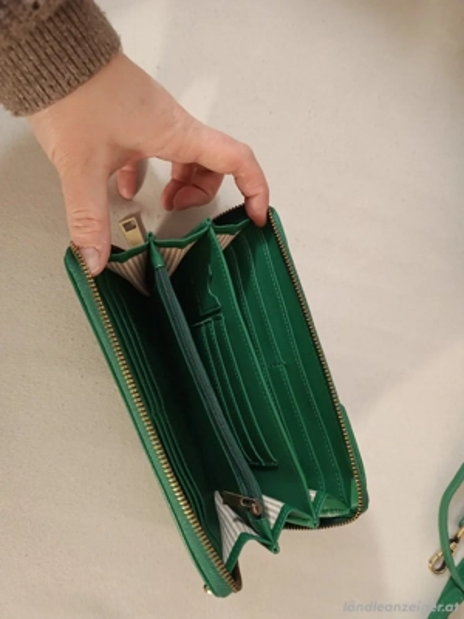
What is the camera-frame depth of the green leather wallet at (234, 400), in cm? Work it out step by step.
Opposite edges: (69, 247), (222, 598)
Real size across the view ≈ 24.9 cm
Size in the image = √((222 - 69)² + (598 - 247)²) = 383 px
Focal length ≈ 430 px
Depth = focal length · real size / size in the image = 430 · 24.9 / 383 = 28.0 cm
